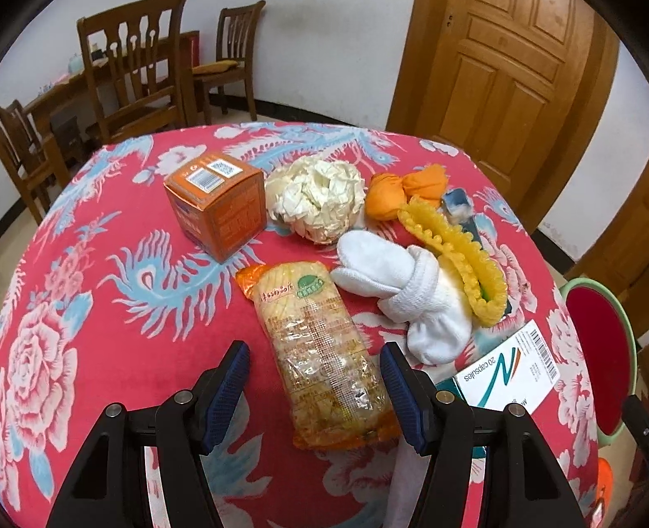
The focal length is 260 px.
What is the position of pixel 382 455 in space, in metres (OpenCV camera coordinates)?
(0.029, 0.091, 0.096)

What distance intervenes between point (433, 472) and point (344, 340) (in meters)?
0.072

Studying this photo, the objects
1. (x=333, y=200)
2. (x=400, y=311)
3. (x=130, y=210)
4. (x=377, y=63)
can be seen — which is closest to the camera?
(x=400, y=311)

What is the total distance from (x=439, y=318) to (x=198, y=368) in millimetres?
123

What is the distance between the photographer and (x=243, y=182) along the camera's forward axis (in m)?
0.131

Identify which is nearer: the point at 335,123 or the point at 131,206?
the point at 131,206

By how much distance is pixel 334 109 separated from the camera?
1.363 metres

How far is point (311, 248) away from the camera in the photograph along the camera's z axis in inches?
6.68

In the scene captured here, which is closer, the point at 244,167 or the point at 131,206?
the point at 244,167

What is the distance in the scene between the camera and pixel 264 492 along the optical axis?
79 mm

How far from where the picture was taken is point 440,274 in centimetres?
11.7

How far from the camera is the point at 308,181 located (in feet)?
0.474

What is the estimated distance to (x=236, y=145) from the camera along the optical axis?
0.252 m

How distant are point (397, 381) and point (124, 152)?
38.8 cm

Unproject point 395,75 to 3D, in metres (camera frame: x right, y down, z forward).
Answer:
(0.367, -0.965, 1.023)

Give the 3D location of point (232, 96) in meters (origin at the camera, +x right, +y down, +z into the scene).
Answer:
(-0.699, -1.318, 1.612)

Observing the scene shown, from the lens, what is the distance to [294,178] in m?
0.147

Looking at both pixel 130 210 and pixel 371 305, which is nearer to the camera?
pixel 371 305

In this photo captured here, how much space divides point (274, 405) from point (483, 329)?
138mm

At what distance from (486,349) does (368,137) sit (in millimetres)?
271

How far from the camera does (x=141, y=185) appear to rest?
0.199 metres

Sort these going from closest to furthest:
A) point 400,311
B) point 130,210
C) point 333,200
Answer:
point 400,311
point 333,200
point 130,210

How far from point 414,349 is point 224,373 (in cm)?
9.1
